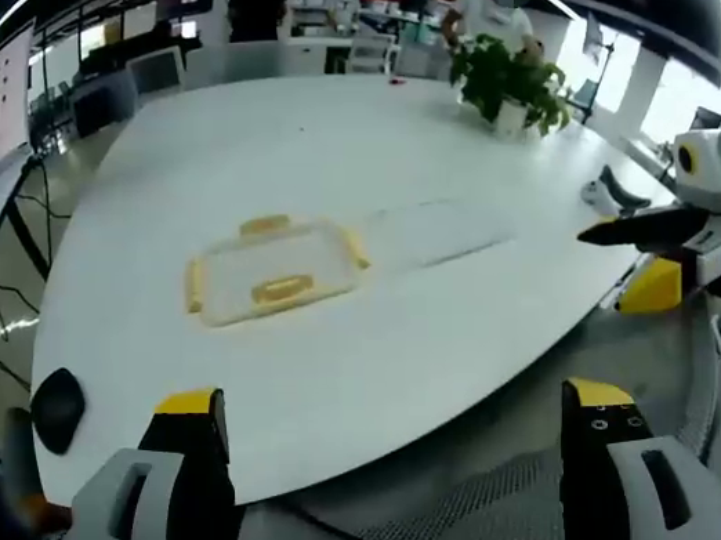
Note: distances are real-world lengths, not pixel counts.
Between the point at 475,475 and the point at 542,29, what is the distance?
21.987 ft

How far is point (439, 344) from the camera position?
27.4 cm

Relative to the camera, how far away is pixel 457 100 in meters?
0.945

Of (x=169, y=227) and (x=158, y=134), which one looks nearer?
(x=169, y=227)

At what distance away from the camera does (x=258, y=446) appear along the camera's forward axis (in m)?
0.194

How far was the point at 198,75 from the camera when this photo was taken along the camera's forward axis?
0.884m

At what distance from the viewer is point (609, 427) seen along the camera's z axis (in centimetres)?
5.7

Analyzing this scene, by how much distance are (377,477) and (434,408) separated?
0.079 metres

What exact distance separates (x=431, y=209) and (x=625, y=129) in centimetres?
533.6

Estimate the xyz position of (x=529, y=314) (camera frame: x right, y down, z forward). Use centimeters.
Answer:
(19.8, 5.5, 30.4)

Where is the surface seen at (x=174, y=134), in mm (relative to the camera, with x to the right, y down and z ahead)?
(-466, -315, 555)

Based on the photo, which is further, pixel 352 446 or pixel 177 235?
pixel 177 235

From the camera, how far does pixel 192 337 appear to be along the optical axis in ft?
0.819

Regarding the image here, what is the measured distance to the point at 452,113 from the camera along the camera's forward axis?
0.797m

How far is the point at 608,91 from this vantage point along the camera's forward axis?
9.499 feet

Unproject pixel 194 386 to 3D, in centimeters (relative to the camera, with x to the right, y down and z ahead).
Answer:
(-15.2, 10.5, 21.8)

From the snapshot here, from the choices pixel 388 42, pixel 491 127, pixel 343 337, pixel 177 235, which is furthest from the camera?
pixel 388 42

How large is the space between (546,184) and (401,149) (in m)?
0.345

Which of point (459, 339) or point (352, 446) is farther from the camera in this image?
point (459, 339)

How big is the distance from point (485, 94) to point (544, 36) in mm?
5779

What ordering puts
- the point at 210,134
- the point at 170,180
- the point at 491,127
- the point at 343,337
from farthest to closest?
the point at 491,127 → the point at 210,134 → the point at 170,180 → the point at 343,337

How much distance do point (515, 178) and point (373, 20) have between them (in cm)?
438.2

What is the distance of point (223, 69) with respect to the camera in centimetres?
91.2
